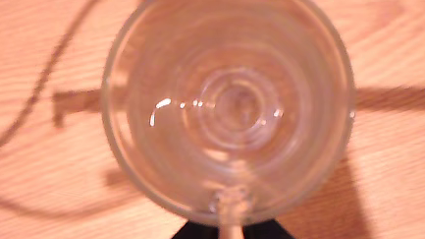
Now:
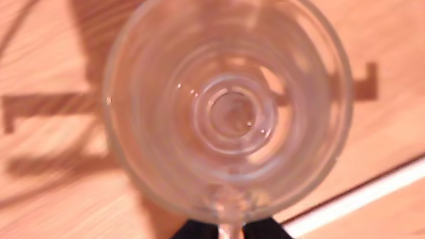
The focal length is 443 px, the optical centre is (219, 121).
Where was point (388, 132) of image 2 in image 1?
out of view
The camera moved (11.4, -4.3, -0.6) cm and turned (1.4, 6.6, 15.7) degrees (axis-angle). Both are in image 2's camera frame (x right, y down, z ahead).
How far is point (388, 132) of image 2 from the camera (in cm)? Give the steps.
Same point in image 1: out of view, so can't triangulate
Depth: about 23.4 cm
